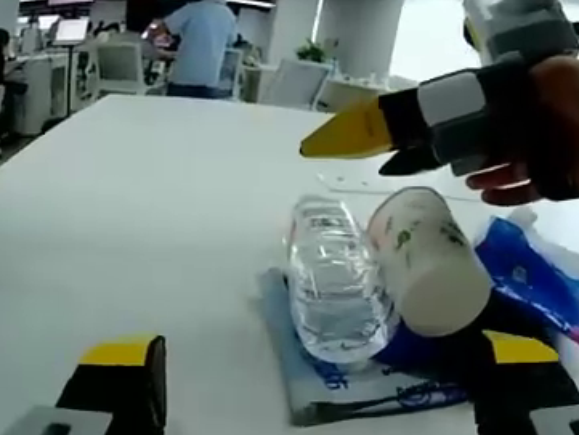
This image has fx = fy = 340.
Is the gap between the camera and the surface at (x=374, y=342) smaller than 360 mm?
Yes.

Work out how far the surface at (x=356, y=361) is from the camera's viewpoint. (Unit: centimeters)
About 18 cm.

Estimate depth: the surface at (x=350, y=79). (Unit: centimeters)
About 341 cm.

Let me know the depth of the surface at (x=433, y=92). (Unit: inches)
About 6 in.

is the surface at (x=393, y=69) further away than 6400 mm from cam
No.

